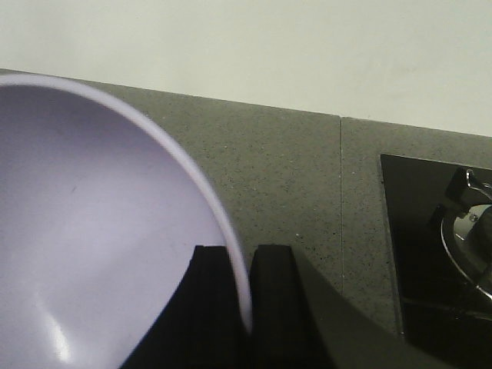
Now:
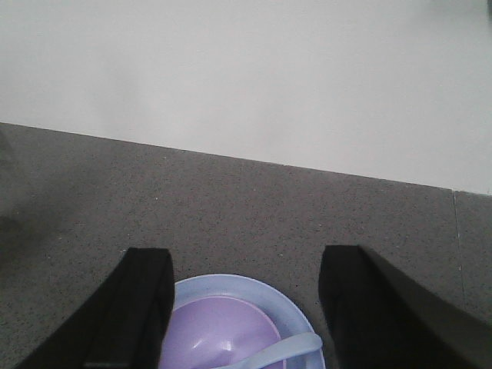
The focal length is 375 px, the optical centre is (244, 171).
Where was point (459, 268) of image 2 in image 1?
[339, 176]
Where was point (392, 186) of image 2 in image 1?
[290, 113]
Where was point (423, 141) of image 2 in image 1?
[316, 70]
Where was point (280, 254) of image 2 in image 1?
hidden
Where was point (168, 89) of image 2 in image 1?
[67, 12]
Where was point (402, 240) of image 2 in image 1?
[295, 156]
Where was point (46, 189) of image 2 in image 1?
out of view
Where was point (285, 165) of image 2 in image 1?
[194, 96]
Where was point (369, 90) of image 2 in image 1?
[269, 19]
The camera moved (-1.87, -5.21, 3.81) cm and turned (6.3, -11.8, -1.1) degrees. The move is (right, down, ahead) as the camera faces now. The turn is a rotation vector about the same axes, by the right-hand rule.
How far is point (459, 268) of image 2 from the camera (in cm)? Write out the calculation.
Same point in image 1: (339, 176)
Lens distortion: small
Corrected for the turn = (339, 176) rotated by (-6.3, 11.8, 1.1) degrees = (428, 222)
Disparity in y = 222 - 268 = -46 px
Pixels from centre = 222 - 171 = 51 px
Depth = (focal length · move down - pixels from centre · move ahead) / disparity = (375 · (-5.21) - 51 · 3.81) / (-46) = (-1953.75 - 194.31) / (-46) = -2148.06 / (-46) = 46.7 cm
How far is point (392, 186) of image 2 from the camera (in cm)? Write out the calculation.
Same point in image 1: (290, 113)
Lens distortion: small
Corrected for the turn = (290, 113) rotated by (-6.3, 11.8, 1.1) degrees = (371, 155)
Disparity in y = 155 - 186 = -31 px
Pixels from centre = 155 - 171 = -16 px
Depth = (focal length · move down - pixels from centre · move ahead) / disparity = (375 · (-5.21) - (-16) · 3.81) / (-31) = (-1953.75 - (-60.96)) / (-31) = -1892.79 / (-31) = 61.1 cm
